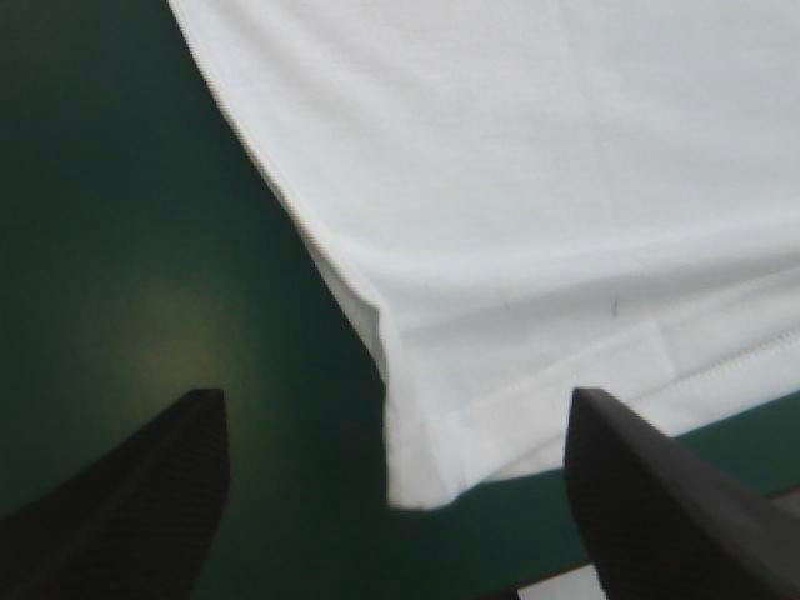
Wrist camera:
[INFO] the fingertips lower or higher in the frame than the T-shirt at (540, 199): lower
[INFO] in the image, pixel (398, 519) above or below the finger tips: below
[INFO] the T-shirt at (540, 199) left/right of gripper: right
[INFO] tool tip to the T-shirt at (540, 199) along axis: 10 centimeters
